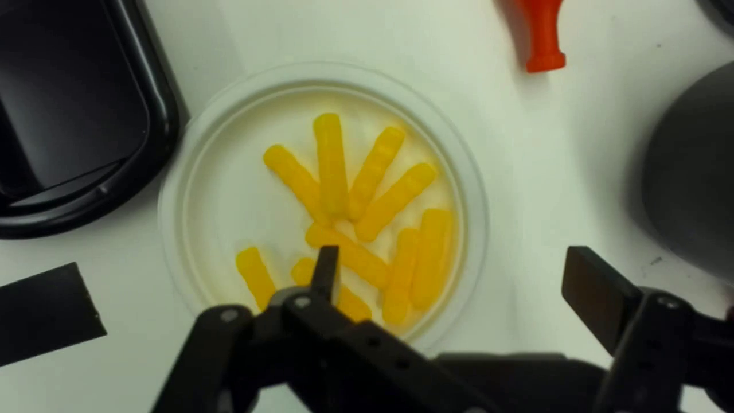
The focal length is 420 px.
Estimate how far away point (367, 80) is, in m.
0.214
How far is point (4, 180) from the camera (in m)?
0.241
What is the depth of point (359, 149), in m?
0.225
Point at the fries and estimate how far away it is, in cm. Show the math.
Location: (332, 167)
Edge pixels: (325, 113), (337, 216)
Size in the image = √((337 - 325)² + (216 - 113)²) = 104 px
Real size ≈ 5.4 cm
Distance = focal length · real size / size in the image = 420 · 5.4 / 104 = 21.8 cm
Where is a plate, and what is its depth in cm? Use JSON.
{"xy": [223, 195], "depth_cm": 23.8}
